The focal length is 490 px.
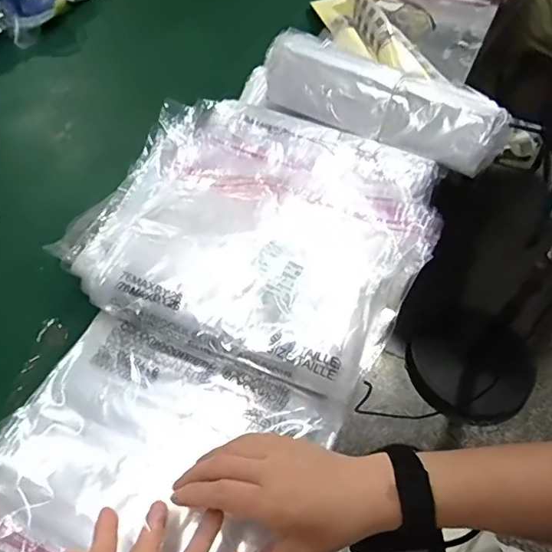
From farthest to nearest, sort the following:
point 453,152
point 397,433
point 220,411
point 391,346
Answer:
point 391,346 → point 397,433 → point 453,152 → point 220,411

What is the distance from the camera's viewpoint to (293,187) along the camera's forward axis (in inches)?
20.49

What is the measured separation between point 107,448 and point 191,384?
9.0 centimetres

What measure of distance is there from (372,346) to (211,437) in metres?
0.167

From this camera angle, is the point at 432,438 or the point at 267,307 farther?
the point at 432,438

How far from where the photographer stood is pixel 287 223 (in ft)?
1.596

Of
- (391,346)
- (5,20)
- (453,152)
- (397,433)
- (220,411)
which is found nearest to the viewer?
(220,411)

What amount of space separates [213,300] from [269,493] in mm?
193

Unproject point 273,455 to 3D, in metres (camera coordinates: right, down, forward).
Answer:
(-0.002, 0.131, 0.341)

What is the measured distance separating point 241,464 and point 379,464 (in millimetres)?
99

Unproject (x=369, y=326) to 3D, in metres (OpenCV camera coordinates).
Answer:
(0.087, 0.048, 0.446)

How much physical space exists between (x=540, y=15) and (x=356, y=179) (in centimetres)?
90.3

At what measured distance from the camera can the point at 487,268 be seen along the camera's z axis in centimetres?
135.5

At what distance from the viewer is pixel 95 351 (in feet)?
1.495

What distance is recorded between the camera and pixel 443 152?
22.26 inches

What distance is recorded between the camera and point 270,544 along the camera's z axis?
1.053ft

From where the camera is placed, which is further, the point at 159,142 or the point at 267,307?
the point at 159,142

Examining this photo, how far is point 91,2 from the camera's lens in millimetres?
853

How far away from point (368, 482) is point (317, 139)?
399mm

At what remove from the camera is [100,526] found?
0.315 metres

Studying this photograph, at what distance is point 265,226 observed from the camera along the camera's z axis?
19.06 inches

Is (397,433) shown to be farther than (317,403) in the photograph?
Yes

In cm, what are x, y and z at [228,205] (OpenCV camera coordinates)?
(-4.9, -7.2, 51.9)
